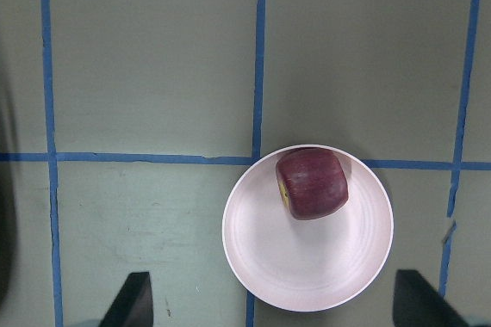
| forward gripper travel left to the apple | 254 mm |
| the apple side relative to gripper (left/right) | right |
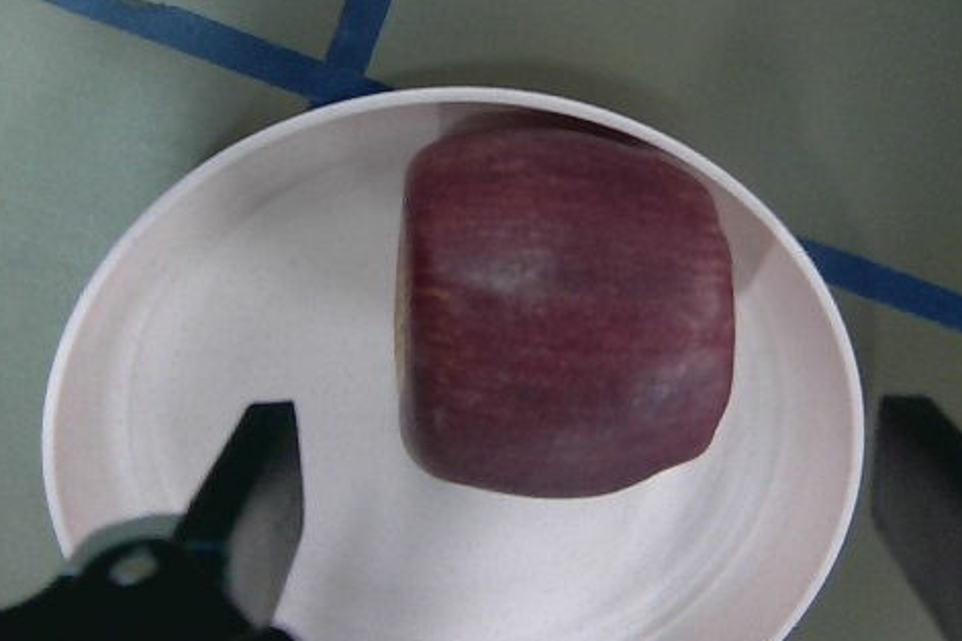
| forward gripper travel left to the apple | 14 mm |
